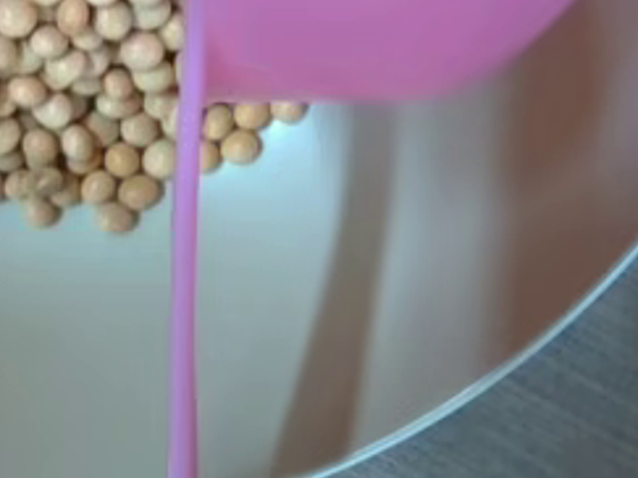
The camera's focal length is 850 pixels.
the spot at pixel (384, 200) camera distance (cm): 13.9
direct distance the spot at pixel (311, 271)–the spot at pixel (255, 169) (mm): 26
